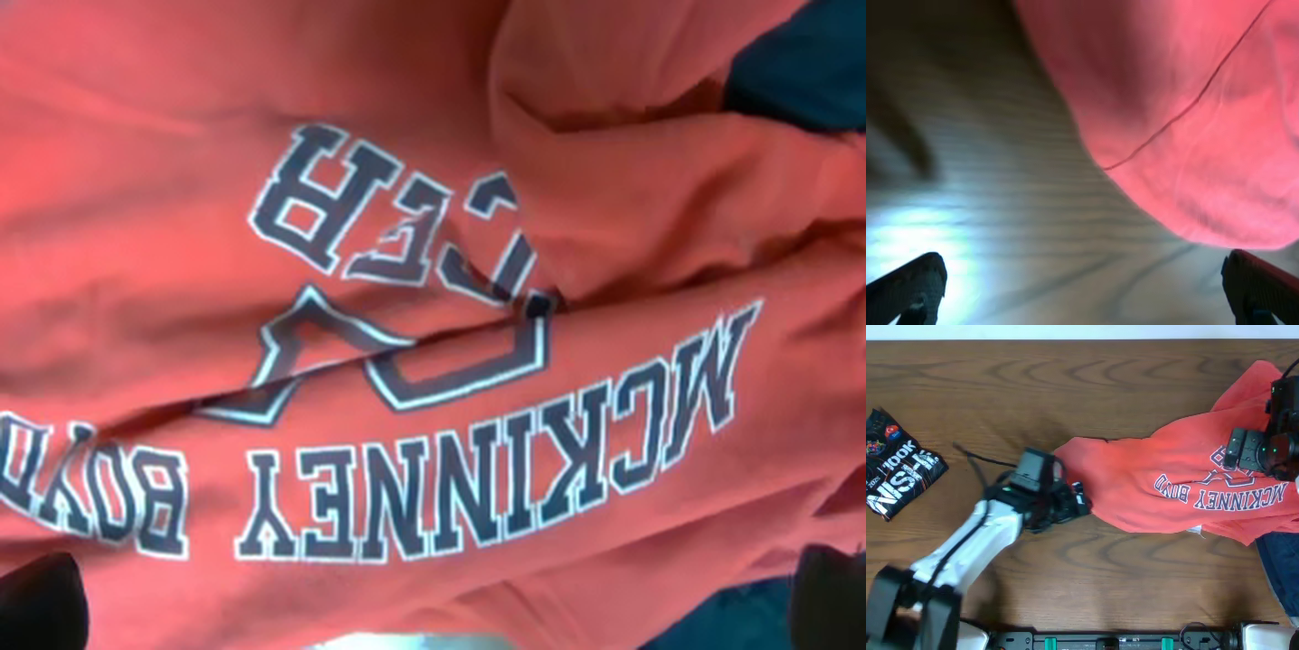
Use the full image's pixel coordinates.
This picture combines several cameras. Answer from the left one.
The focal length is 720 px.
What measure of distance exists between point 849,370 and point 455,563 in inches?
6.40

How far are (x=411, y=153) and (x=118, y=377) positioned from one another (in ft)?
0.47

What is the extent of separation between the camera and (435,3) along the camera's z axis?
25.8cm

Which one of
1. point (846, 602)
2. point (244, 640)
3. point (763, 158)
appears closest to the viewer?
point (846, 602)

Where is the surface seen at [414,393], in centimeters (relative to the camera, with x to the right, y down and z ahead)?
(-0.7, 2.5, 26.6)

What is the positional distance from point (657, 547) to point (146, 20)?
27.4 centimetres

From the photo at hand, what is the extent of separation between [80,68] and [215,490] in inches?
6.64

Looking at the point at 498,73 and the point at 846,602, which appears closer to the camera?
the point at 846,602

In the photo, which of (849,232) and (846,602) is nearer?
(846,602)

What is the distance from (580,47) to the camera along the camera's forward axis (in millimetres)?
251

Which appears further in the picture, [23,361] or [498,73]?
[23,361]

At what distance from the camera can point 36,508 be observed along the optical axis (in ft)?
0.91

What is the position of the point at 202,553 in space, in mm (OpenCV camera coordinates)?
(-88, 88, 271)

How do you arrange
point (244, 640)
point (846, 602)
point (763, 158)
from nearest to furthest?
point (846, 602) < point (763, 158) < point (244, 640)

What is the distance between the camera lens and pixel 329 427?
0.881ft

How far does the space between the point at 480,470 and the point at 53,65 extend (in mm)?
223

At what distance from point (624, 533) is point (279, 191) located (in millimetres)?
180

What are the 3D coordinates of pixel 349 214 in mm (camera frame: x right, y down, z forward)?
(-31, -41, 268)

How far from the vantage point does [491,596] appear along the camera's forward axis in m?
0.28

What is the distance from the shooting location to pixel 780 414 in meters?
0.26

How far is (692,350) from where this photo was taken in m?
0.26

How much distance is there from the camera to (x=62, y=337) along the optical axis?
28.1 centimetres

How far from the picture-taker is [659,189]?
25.5 centimetres
